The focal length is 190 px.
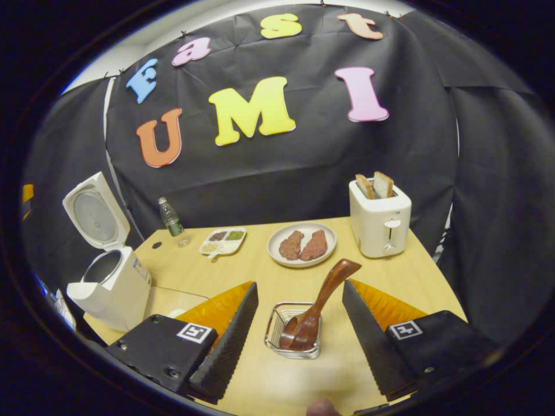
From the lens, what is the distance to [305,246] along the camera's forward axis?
0.51 meters

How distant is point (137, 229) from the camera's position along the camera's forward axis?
926 mm

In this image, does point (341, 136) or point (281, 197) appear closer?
point (341, 136)

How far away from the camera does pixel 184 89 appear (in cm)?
63.2

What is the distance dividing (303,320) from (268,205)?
62.0cm

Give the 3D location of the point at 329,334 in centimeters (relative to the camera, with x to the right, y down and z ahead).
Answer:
(8.5, 25.8, 24.8)

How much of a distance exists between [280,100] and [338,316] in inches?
31.94

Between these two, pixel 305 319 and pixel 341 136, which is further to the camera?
pixel 341 136

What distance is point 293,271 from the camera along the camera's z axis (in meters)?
0.44

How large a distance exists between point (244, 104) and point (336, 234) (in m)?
0.68

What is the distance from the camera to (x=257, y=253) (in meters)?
0.55

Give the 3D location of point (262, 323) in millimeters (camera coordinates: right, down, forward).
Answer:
(-38, 262, 306)

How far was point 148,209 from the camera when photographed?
0.89 meters

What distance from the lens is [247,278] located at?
45.1 centimetres

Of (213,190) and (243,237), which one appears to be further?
(213,190)

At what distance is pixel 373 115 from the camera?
1.859 feet

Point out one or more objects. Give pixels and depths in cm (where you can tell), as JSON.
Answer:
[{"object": "white toaster", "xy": [380, 216], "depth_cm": 34.9}, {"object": "water bottle", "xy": [170, 217]}, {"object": "open rice cooker", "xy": [108, 277]}, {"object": "wire chopstick holder", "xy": [277, 330]}, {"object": "wooden spoon", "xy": [319, 303], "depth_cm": 19.5}, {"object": "tabletop", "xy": [414, 277], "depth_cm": 30.3}]

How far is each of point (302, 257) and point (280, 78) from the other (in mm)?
769
